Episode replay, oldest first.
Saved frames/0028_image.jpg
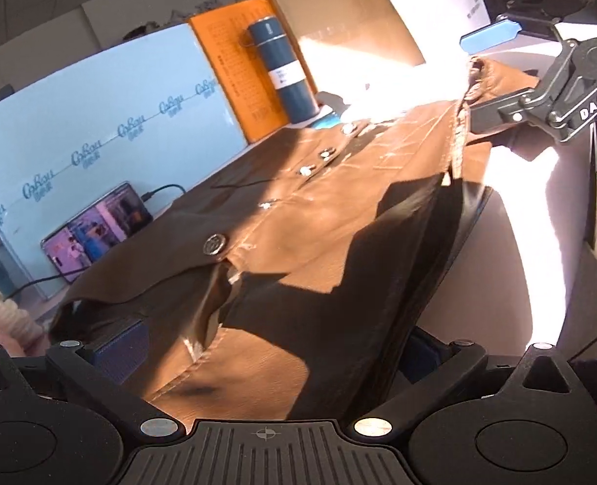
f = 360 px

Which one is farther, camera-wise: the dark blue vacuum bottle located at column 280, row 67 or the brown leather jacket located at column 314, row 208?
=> The dark blue vacuum bottle.
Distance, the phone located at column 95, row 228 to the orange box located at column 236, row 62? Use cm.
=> Roughly 41.6 centimeters.
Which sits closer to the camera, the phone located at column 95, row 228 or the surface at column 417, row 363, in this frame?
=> The surface at column 417, row 363.
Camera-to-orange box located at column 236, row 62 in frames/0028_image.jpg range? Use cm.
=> Roughly 63.6 centimeters.
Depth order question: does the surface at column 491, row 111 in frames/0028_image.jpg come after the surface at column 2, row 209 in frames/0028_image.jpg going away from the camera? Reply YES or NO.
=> NO.
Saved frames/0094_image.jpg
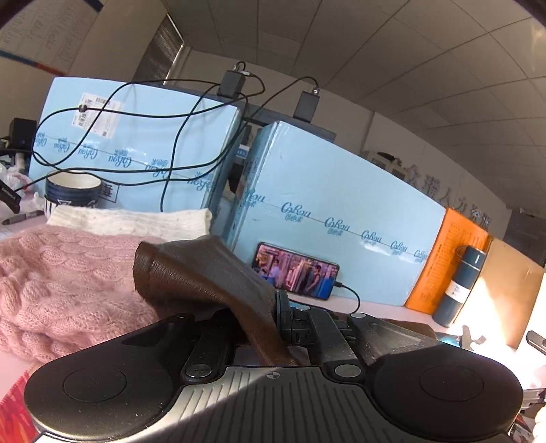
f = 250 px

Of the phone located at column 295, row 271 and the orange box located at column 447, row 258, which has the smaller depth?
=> The phone.
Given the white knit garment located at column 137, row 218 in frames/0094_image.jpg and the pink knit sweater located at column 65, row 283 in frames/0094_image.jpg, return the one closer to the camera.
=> The pink knit sweater.
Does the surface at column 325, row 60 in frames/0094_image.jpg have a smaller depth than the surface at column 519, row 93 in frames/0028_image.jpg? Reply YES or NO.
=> NO.
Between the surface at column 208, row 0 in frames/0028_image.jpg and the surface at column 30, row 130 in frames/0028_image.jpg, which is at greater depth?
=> The surface at column 208, row 0 in frames/0028_image.jpg.
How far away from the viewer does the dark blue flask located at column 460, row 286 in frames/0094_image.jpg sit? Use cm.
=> Roughly 50.6 centimeters.
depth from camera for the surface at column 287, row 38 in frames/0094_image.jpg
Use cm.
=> Roughly 247.7 centimeters.
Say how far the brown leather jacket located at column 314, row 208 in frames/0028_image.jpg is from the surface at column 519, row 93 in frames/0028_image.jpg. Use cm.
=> Roughly 17.0 centimeters.
